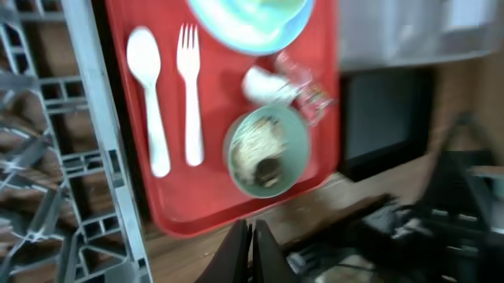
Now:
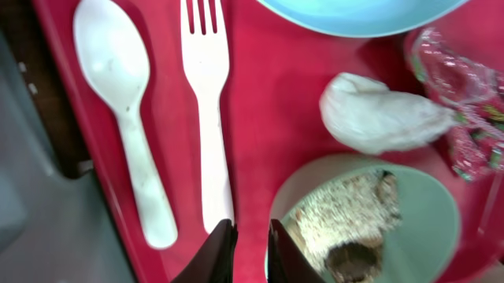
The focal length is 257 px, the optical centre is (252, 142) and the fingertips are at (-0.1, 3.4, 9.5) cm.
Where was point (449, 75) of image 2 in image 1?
[293, 73]
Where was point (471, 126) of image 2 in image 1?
[305, 98]
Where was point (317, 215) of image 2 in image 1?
[247, 146]
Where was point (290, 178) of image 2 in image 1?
[231, 127]
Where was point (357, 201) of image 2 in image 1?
[264, 137]
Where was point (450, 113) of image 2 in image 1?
[295, 89]
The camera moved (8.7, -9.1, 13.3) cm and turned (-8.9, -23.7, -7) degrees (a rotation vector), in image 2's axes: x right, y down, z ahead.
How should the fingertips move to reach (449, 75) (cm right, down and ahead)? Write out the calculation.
Same point in image 1: (293, 73)
Lens distortion: small
Without the rotation = (293, 73) rotated by (8.9, 23.7, 7) degrees = (438, 24)
Disparity in y = 24 − 75 = -51 px
Pixels from centre = 24 − 142 = -118 px
Depth = (focal length × move down − pixels from centre × move ahead) / disparity = (257 × (-9.1) − (-118) × 13.3) / (-51) = (-2338.7 − (-1569.4)) / (-51) = -769.3 / (-51) = 15.1 cm
Right of the camera = (x − centre x) × depth / focal length = (449 − 252) × 15.1 / 257 = 11.6 cm
Down from the camera = (y − centre y) × depth / focal length = (75 − 142) × 15.1 / 257 = -3.9 cm
From the fingertips = (right, down, depth) − fingertips = (11.6, -3.9, 15.1) − (-0.1, 3.4, 9.5) = (11.7, -7.3, 5.6) cm
If I closed now, would that point be between the fingertips? no
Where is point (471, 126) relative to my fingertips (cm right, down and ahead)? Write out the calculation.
Same point in image 1: (305, 98)
Lens distortion: small
Without the rotation = (305, 98) rotated by (8.9, 23.7, 7) degrees = (450, 57)
Disparity in y = 57 − 126 = -69 px
Pixels from centre = 57 − 142 = -85 px
Depth = (focal length × move down − pixels from centre × move ahead) / disparity = (257 × (-9.1) − (-85) × 13.3) / (-69) = (-2338.7 − (-1130.5)) / (-69) = -1208.2 / (-69) = 17.5 cm
Right of the camera ≈ 15.1 cm
Down from the camera ≈ -1.1 cm
From the fingertips = (right, down, depth) − fingertips = (15.1, -1.1, 17.5) − (-0.1, 3.4, 9.5) = (15.2, -4.5, 8.0) cm
If I closed now, would that point be between the fingertips? no
